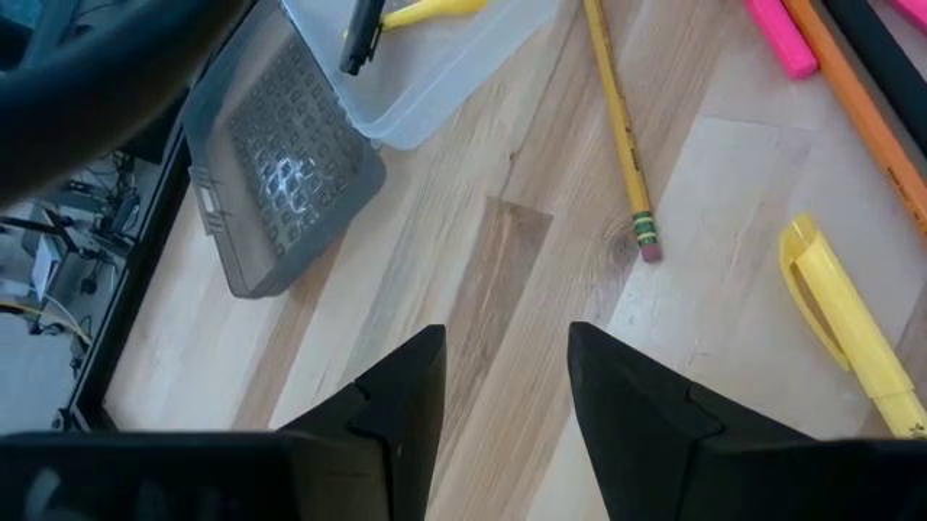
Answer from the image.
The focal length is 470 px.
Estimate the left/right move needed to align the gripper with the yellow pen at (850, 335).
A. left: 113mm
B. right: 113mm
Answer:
B
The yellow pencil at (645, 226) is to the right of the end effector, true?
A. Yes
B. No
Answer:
A
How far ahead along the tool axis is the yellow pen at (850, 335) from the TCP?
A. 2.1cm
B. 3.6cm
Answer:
B
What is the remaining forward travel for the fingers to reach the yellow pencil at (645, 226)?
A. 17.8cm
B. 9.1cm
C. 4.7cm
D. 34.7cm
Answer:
B
